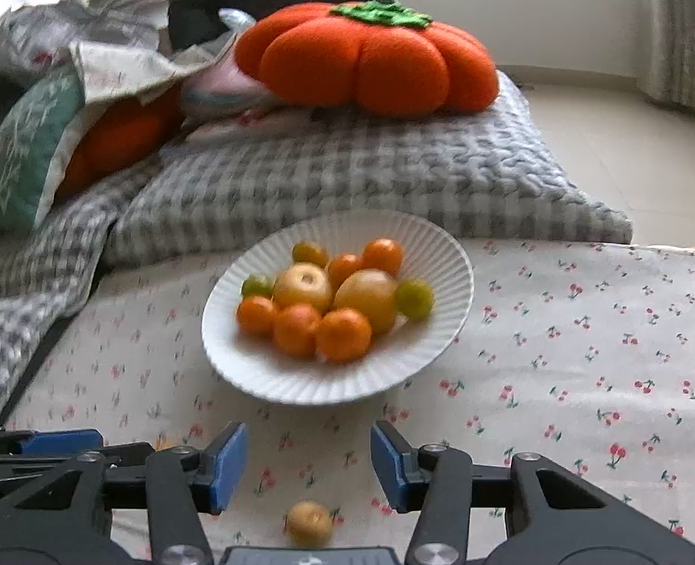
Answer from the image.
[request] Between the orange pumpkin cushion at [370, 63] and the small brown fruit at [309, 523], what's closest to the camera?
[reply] small brown fruit
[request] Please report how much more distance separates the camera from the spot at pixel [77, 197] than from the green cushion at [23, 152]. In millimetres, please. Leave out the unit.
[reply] 78
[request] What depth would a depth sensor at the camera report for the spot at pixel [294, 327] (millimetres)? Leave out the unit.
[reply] 305
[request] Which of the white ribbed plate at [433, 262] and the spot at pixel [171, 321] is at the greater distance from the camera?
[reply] spot at pixel [171, 321]
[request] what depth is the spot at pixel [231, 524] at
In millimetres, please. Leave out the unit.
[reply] 238
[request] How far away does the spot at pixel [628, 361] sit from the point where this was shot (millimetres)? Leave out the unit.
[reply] 279
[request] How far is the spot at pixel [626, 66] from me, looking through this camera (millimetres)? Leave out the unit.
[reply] 1744
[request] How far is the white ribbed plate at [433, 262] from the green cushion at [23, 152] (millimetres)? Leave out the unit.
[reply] 587
